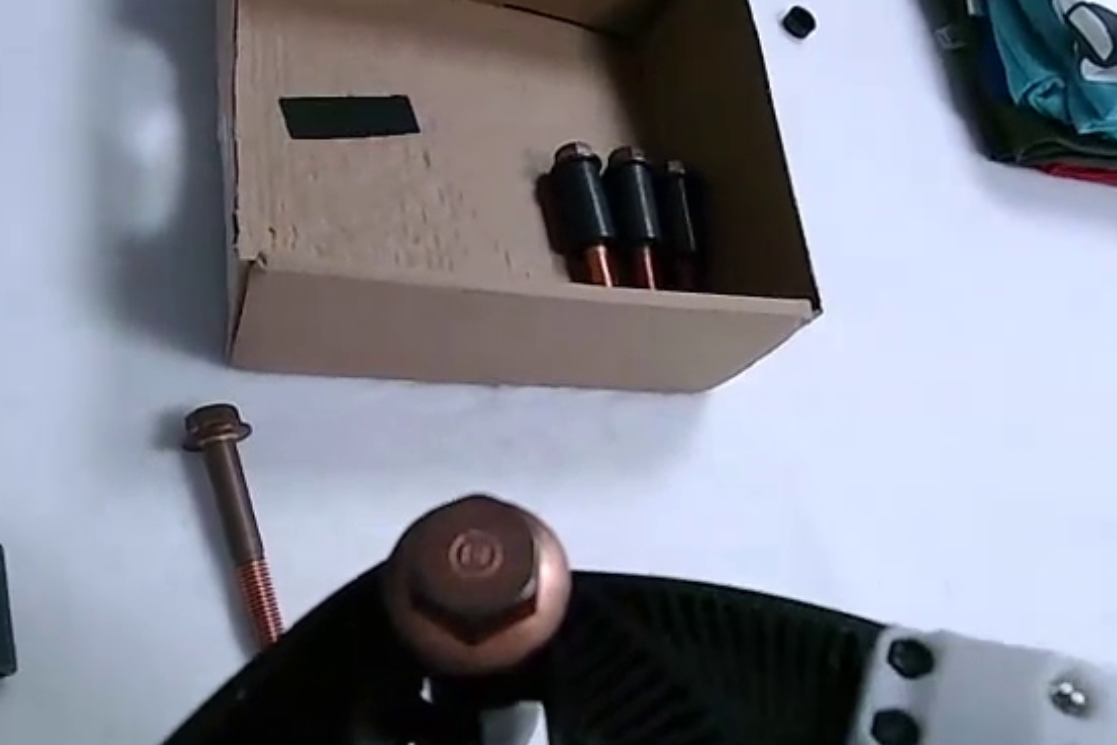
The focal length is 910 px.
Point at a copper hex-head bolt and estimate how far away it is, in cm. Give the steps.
Pixel: (475, 572)
Endpoints: (427, 516), (528, 654)
Span in the image = √((528 − 427)² + (654 − 516)²) = 171 px
True span ≈ 2.2 cm
Distance = focal length × true span / span in the image = 910 × 2.2 / 171 = 11.7 cm
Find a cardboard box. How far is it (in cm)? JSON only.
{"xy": [508, 51], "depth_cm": 40.0}
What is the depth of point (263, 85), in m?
0.347
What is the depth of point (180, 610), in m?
0.265
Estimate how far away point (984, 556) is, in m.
0.394
